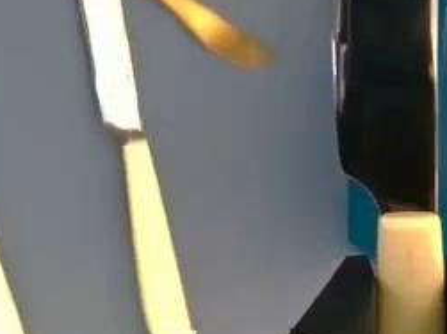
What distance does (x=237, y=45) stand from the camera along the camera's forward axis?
0.28 meters

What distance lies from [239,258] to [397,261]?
0.23m

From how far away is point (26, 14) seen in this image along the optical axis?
9.05 inches

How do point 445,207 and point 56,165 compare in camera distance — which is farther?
point 445,207

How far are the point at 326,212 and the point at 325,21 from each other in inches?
4.35

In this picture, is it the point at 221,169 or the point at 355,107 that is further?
the point at 221,169

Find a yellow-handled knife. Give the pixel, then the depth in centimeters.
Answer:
[392, 140], 9.6 centimeters

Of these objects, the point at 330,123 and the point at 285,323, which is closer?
the point at 330,123

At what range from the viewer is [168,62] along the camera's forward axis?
0.26 metres

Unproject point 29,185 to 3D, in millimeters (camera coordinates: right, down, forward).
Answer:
(-74, 8, 248)

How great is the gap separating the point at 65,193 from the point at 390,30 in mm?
190

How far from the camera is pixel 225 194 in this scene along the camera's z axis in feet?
0.98

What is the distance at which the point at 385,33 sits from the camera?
0.09 m

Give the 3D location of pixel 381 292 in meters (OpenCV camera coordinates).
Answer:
(0.026, 0.021, 0.092)

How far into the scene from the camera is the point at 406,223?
0.09 metres

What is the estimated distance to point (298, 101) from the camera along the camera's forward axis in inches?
12.08

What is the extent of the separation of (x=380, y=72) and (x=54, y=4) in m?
0.17

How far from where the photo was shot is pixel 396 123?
9.6 centimetres
